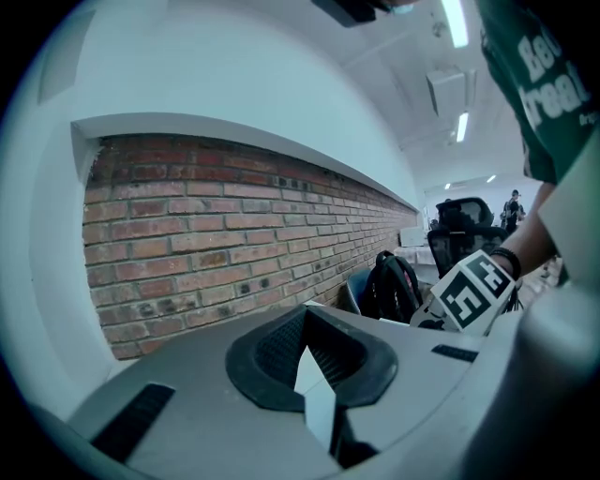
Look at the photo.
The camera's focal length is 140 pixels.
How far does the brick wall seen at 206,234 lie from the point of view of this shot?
15.6 inches
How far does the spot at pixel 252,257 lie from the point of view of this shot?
19.4 inches
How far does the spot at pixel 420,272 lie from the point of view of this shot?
53.6 inches
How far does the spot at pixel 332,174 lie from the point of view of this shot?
33.5 inches
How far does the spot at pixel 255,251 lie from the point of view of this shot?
19.7 inches
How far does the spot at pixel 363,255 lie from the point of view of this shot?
40.2 inches
